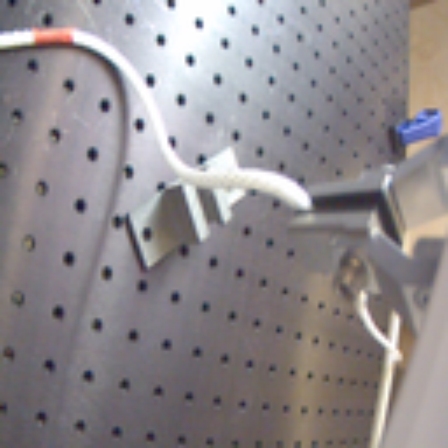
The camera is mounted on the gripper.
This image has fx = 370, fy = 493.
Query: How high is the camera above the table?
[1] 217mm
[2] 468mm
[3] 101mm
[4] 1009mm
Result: 1
